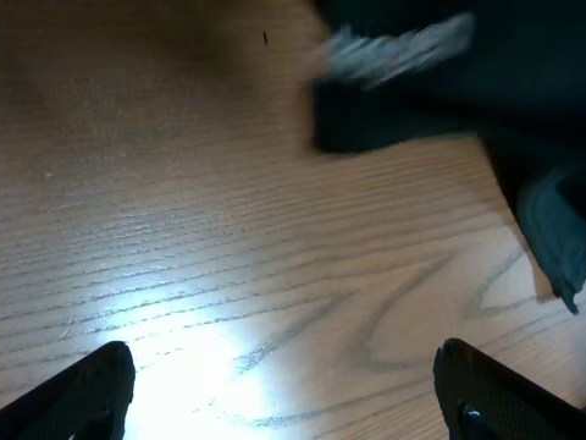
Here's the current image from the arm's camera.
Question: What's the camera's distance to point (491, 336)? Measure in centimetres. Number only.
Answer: 29.4

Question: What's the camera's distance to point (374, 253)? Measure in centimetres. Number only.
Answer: 23.8

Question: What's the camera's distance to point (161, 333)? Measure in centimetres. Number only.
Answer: 19.2

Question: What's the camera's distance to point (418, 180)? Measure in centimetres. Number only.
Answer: 24.3

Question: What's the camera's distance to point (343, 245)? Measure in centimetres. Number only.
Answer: 22.8

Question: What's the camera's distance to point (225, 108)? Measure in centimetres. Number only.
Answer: 18.8

